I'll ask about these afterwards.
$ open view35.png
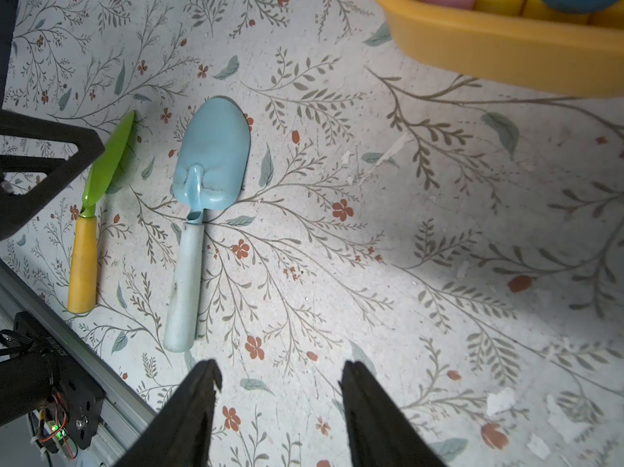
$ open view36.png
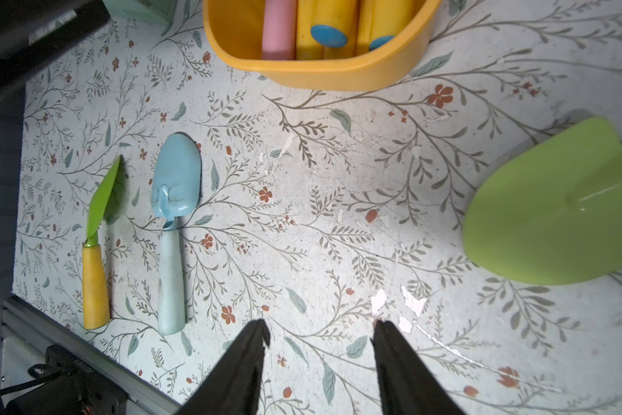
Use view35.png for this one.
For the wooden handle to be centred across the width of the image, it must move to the right.
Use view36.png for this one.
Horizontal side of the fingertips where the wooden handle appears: left
